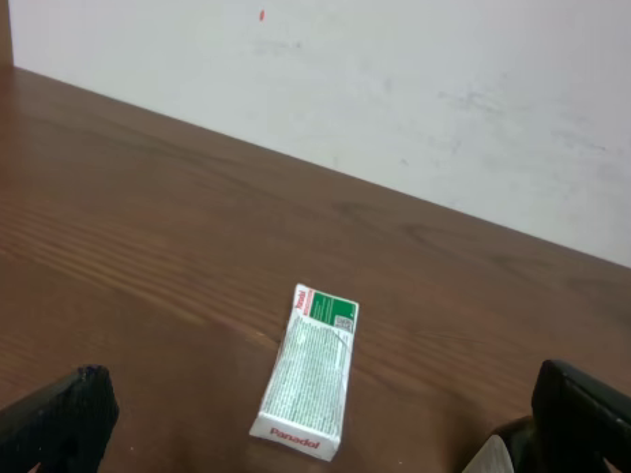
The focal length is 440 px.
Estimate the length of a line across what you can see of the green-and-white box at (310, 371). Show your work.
Actual span ≈ 4.6 cm
Opposite edges: (277, 361), (347, 383)
Span in pixels = √((347 - 277)² + (383 - 361)²) = 73 px
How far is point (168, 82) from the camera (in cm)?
61.2
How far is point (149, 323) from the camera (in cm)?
31.4
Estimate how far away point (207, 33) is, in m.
0.570
